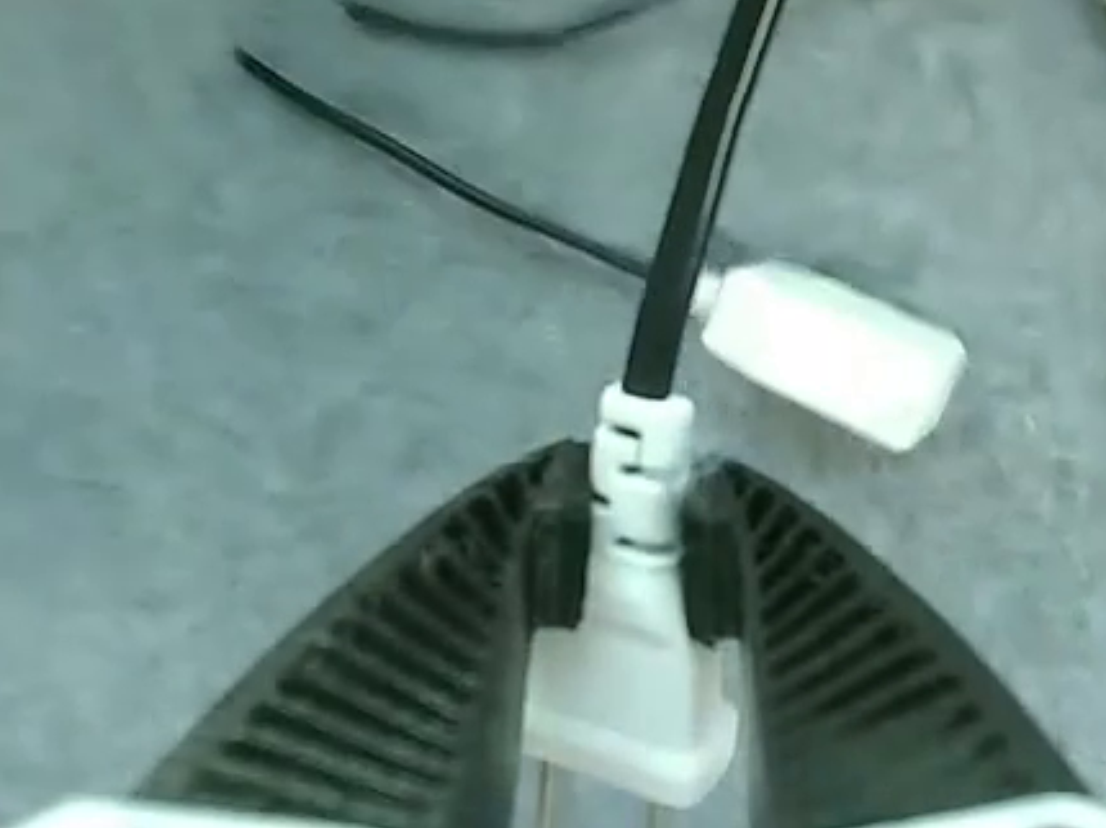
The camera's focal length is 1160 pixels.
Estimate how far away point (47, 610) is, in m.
0.287
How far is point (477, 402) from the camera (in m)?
0.268
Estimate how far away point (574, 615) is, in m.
0.118
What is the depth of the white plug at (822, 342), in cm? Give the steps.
True size ≈ 2.7 cm
Opposite edges: (794, 402), (849, 286)
Apparent size = √((849 - 794)² + (402 - 286)²) = 128 px
Depth = focal length · true size / apparent size = 1160 · 2.7 / 128 = 24.5 cm
